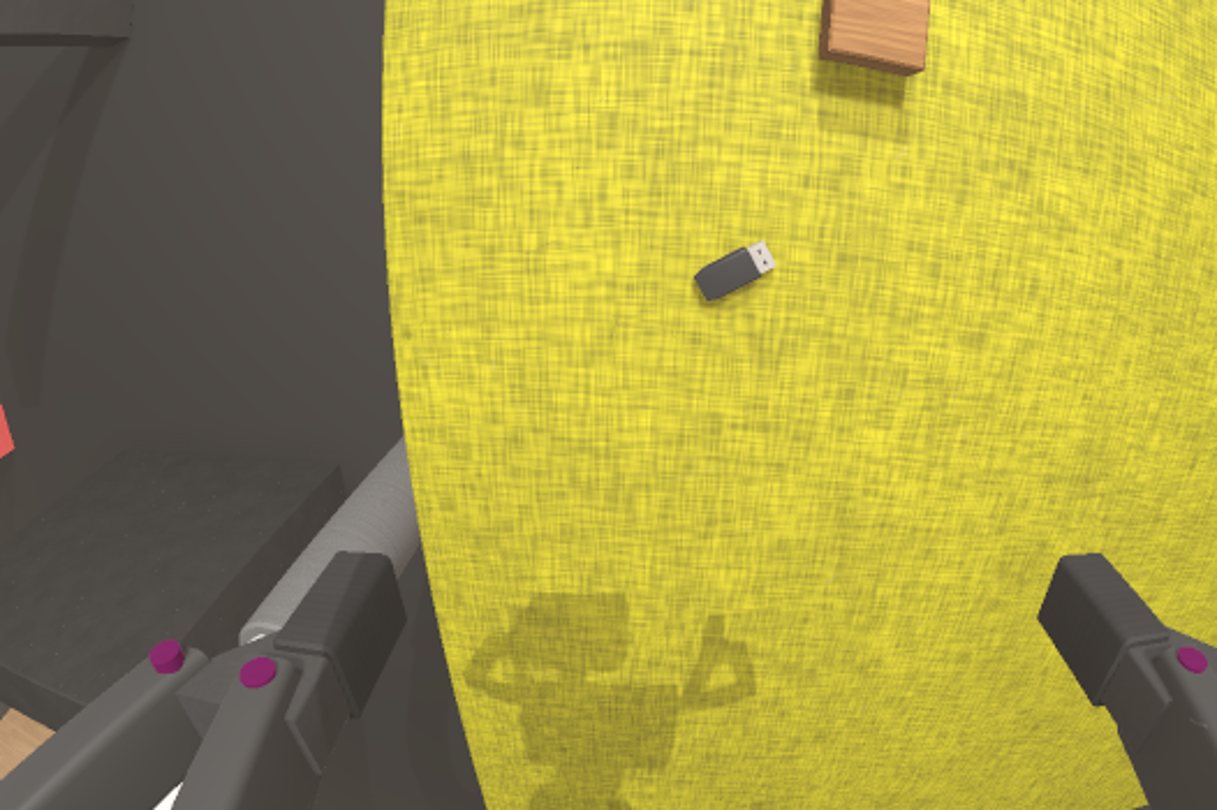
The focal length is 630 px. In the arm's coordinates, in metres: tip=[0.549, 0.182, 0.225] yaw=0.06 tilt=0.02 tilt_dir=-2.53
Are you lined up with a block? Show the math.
Block: pixel (873, 21)
Where the gripper would land: (700, 279)
Gap right in the image ≈ 0.074 m
Gap up in the image ≈ 0.129 m
Image right, in the arm's axes = (cos(yaw), sin(yaw)) = (cos(0.06), sin(0.06)) = (0.998, 0.060)
Image up, in the arm's axes = (-sin(yaw), cos(yaw)) = (-0.060, 0.998)
Move = gap right × image right + gap up × image up = 0.074 × (0.998, 0.060) + 0.129 × (-0.060, 0.998) = (0.066, 0.133) m
Goal = tip + move = (0.549, 0.182) + (0.066, 0.133) = (0.615, 0.315) m
Distance to move = √(0.066² + 0.133²) = 0.148 m
Lined up (within 0.02 m)? 0.148 ≥ 0.02, so no
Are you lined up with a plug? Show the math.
Plug: pixel (734, 271)
Where the gripper would land: (700, 279)
Gap right in the image ≈ 0.016 m
Gap up in the image ≈ 0.004 m
Image right, in the arm's axes = (cos(yaw), sin(yaw)) = (cos(0.06), sin(0.06)) = (0.998, 0.060)
Image up, in the arm's axes = (-sin(yaw), cos(yaw)) = (-0.060, 0.998)
Move = gap right × image right + gap up × image up = 0.016 × (0.998, 0.060) + 0.004 × (-0.060, 0.998) = (0.016, 0.005) m
Goal = tip + move = (0.549, 0.182) + (0.016, 0.005) = (0.565, 0.187) m
Distance to move = √(0.016² + 0.005²) = 0.017 m
Lined up (within 0.02 m)? 0.017 < 0.02, so yes
